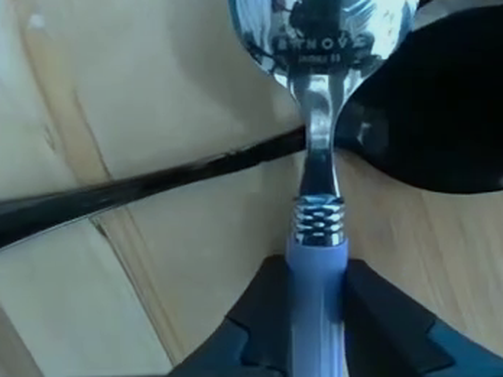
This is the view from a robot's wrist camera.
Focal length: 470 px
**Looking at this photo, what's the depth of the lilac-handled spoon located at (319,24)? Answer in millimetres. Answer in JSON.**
{"answer_mm": 73}

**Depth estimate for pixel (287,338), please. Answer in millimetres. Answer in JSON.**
{"answer_mm": 68}

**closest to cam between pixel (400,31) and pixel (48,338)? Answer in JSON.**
{"answer": "pixel (400,31)"}

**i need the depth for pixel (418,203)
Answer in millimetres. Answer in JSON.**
{"answer_mm": 92}

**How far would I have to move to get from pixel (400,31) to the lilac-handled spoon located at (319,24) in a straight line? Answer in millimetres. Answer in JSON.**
{"answer_mm": 13}

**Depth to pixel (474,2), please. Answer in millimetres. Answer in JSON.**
{"answer_mm": 74}

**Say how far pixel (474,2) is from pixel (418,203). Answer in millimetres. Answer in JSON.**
{"answer_mm": 38}

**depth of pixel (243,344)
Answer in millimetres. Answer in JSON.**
{"answer_mm": 65}

